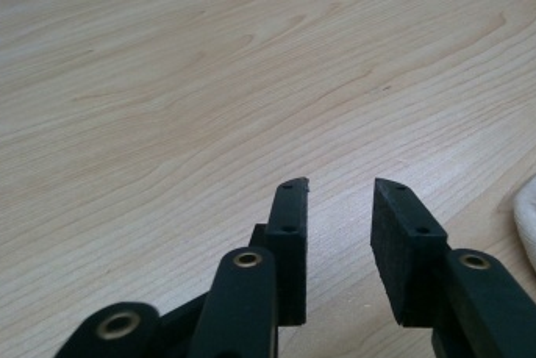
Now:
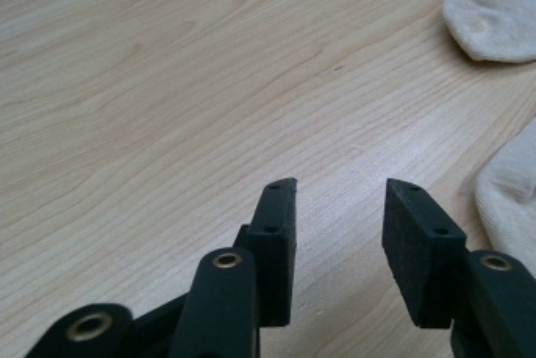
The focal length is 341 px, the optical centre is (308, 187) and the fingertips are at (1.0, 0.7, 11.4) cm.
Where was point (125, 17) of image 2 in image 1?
[190, 27]
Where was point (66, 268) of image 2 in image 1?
[136, 245]
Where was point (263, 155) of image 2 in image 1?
[316, 161]
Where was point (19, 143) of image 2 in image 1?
[95, 132]
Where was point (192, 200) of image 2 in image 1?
[251, 196]
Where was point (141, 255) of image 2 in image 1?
[204, 240]
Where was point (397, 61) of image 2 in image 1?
[442, 86]
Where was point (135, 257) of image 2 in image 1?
[198, 241]
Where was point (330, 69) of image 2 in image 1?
[379, 88]
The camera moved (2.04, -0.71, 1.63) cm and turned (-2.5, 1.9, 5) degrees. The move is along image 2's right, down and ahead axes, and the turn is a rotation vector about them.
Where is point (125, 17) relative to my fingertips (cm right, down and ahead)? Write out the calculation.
Same point in image 1: (190, 27)
Lens distortion: small
Corrected for the turn = (190, 27) rotated by (2.5, -1.9, -5) degrees = (160, 18)
Disparity in x = 160 - 125 = 35 px
Pixels from centre = 160 - 308 = -148 px
Depth = (focal length * move right - pixels from centre * move ahead) / disparity = (341 * 2.04 - (-148) * 1.63) / 35 = (695.64 - (-241.24)) / 35 = 936.88 / 35 = 26.8 cm
Right of the camera ~ -14.5 cm
Down from the camera ~ -13.5 cm
Offset = (right, down, depth) - fingertips = (-14.5, -13.5, 26.8) - (1.0, 0.7, 11.4) = (-15.5, -14.2, 15.4) cm
If I closed now, would that point be between the fingertips? no
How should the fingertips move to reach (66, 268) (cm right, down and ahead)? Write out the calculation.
Same point in image 1: (136, 245)
Lens distortion: small
Corrected for the turn = (136, 245) rotated by (2.5, -1.9, -5) degrees = (128, 246)
Disparity in x = 128 - 66 = 62 px
Pixels from centre = 128 - 308 = -180 px
Depth = (focal length * move right - pixels from centre * move ahead) / disparity = (341 * 2.04 - (-180) * 1.63) / 62 = (695.64 - (-293.4)) / 62 = 989.04 / 62 = 16.0 cm
Right of the camera = (x - centre x) * depth / focal length = (66 - 308) * 16.0 / 341 = -11.4 cm
Down from the camera = (y - centre y) * depth / focal length = (268 - 187) * 16.0 / 341 = 3.8 cm
Offset = (right, down, depth) - fingertips = (-11.4, 3.8, 16.0) - (1.0, 0.7, 11.4) = (-12.4, 3.1, 4.6) cm
If I closed now, would that point be between the fingertips? no
